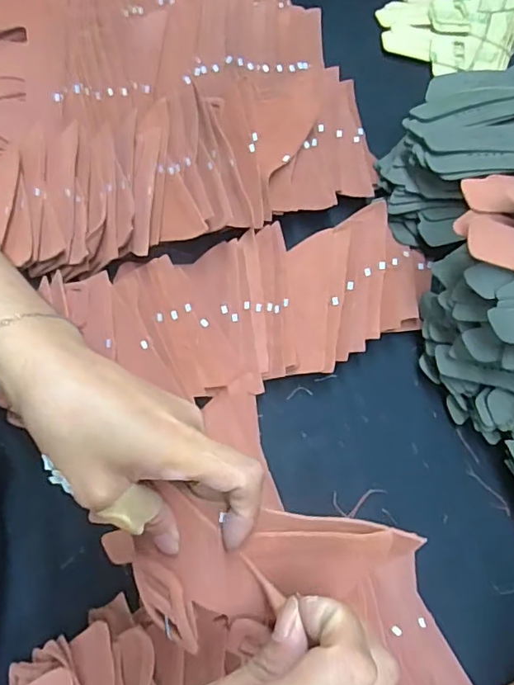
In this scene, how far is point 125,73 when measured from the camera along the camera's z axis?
1.975ft

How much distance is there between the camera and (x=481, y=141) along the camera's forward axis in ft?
1.669

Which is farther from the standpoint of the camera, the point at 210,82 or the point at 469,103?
the point at 210,82

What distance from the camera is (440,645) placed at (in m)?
0.497

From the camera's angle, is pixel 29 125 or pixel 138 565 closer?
pixel 138 565

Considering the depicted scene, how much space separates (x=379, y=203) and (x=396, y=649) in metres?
0.418

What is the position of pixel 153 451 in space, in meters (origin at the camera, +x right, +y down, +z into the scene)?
(-0.045, 0.047, 0.244)

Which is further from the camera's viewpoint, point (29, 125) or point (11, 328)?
point (29, 125)

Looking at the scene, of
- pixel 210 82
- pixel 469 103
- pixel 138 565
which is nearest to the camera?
pixel 138 565

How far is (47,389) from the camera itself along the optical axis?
0.249 m

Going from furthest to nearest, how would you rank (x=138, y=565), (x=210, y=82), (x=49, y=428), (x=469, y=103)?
(x=210, y=82), (x=469, y=103), (x=138, y=565), (x=49, y=428)

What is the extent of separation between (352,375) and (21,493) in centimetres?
34.8

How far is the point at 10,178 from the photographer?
2.039 feet

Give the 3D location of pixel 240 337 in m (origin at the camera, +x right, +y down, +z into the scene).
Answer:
(-0.016, -0.007, 0.557)

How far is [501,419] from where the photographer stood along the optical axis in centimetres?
49.9

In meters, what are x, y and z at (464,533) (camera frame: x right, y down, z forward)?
(0.201, 0.184, 0.532)

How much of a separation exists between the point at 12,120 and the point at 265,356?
0.396m

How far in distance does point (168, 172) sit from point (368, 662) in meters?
0.489

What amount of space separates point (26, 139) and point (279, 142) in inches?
11.10

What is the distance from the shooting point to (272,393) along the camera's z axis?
57.1cm

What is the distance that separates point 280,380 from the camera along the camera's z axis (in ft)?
1.878

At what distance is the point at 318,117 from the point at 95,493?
1.554ft

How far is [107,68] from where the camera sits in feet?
1.975
